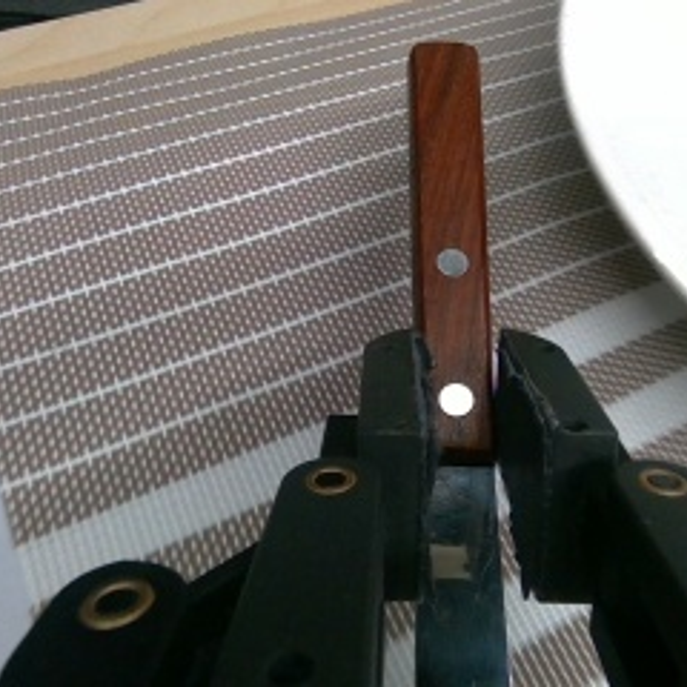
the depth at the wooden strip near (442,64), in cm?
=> ~12.7 centimetres
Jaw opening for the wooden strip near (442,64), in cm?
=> ~1.2 centimetres
